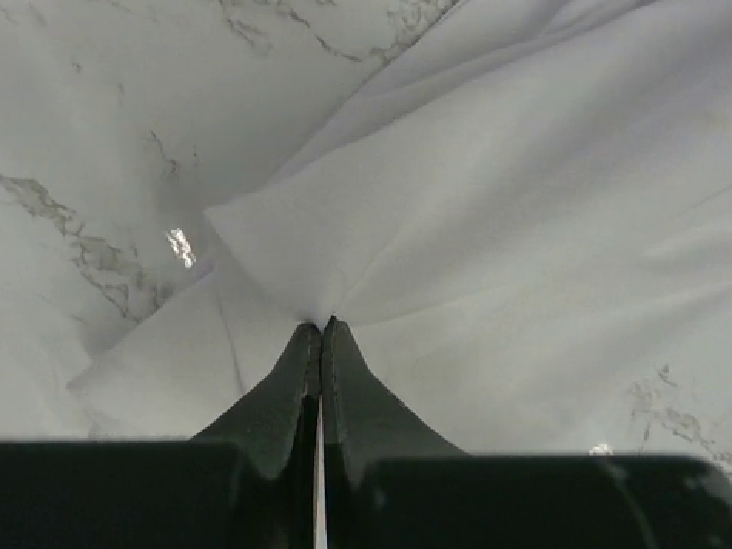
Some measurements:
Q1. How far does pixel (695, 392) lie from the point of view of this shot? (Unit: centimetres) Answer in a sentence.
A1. The distance between the lens and pixel (695, 392) is 28.1 centimetres.

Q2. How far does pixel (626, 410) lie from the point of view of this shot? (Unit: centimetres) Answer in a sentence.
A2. The distance between the lens and pixel (626, 410) is 27.6 centimetres.

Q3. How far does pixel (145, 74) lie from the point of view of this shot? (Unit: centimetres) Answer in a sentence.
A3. The distance between the lens and pixel (145, 74) is 20.6 centimetres.

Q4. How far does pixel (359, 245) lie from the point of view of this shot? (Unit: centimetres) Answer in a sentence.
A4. The distance between the lens and pixel (359, 245) is 22.4 centimetres.

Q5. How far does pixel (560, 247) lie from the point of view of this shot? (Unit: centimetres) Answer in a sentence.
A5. The distance between the lens and pixel (560, 247) is 23.9 centimetres.

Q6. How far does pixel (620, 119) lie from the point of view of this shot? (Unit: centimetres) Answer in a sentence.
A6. The distance between the lens and pixel (620, 119) is 22.8 centimetres.

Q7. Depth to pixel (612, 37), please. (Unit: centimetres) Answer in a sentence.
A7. Pixel (612, 37) sits 22.2 centimetres from the camera.

